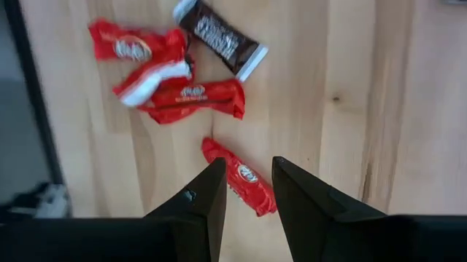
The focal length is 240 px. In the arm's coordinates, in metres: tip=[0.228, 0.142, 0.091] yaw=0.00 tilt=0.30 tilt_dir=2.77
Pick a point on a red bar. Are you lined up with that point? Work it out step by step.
Red bar: pixel (241, 175)
Going straight down, the gripper lands at: (278, 124)
Gap right in the picture: about -0.027 m
Gap up in the picture: about -0.042 m
Picture right, in the arm's axes = (cos(yaw), sin(yaw)) = (cos(0.00), sin(0.00)) = (1.000, 0.000)
Picture up, in the arm's axes = (-sin(yaw), cos(yaw)) = (0.000, 1.000)
Move = gap right * picture right + gap up * picture up = -0.027 * (1.000, 0.000) + (-0.042) * (0.000, 1.000) = (-0.027, -0.042) m
Goal = tip + move = (0.228, 0.142) + (-0.027, -0.042) = (0.201, 0.100) m
Length of the move = sqrt((-0.027)^2 + (-0.042)^2) = 0.050 m
Lined up (within 0.02 m)? 0.050 >= 0.02, so no
